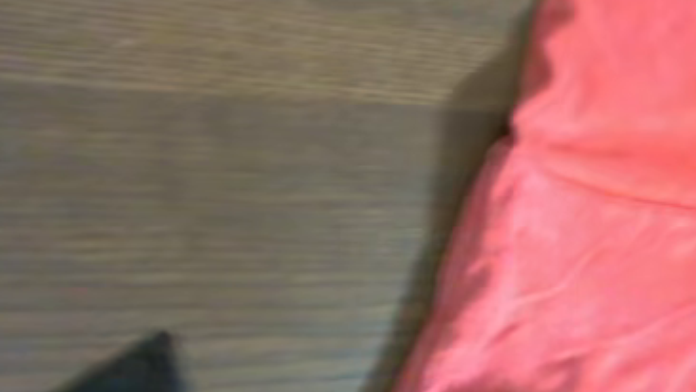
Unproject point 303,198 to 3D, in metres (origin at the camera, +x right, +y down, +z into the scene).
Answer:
(-0.015, 0.001, 0.222)

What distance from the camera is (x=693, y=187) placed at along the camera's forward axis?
0.258 meters

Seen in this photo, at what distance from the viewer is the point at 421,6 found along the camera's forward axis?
0.761 feet

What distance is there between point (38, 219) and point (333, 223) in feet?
0.295

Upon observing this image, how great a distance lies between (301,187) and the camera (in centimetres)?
22.3

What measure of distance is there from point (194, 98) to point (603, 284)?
0.175 meters

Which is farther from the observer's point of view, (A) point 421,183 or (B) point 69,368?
(A) point 421,183

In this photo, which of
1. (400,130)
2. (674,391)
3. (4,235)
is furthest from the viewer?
(674,391)

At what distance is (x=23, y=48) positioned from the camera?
0.203m

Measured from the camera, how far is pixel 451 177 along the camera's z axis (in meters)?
0.235

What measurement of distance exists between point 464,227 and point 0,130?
0.503 ft

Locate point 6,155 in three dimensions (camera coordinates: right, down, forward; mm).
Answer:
(-100, -13, 203)

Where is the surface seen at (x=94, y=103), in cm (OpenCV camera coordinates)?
(-7.9, -3.0, 20.8)

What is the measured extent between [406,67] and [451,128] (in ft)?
0.096

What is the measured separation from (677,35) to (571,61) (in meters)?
0.062

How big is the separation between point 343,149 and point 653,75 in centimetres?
14.2

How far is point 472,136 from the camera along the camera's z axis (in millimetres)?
237

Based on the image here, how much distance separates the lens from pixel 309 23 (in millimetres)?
223

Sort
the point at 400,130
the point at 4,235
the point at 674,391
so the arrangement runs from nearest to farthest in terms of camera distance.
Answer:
the point at 4,235
the point at 400,130
the point at 674,391

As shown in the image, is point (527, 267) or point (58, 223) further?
point (527, 267)

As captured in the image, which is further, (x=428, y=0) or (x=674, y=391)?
(x=674, y=391)

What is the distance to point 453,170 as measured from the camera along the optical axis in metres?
0.235

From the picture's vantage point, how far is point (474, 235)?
0.760 feet
